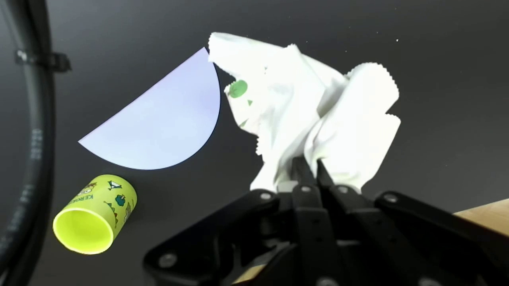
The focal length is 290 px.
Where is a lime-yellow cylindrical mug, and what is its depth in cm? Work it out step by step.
Pixel: (89, 223)
Edge pixels: (77, 195), (117, 235)
Apparent size = √((117 − 77)² + (235 − 195)²) = 57 px
Physical size ≈ 8.6 cm
Depth = focal length × physical size ÷ apparent size = 290 × 8.6 ÷ 57 = 43.8 cm
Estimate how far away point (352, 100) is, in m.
0.16
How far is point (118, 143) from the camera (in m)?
0.47
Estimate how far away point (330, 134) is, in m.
0.16
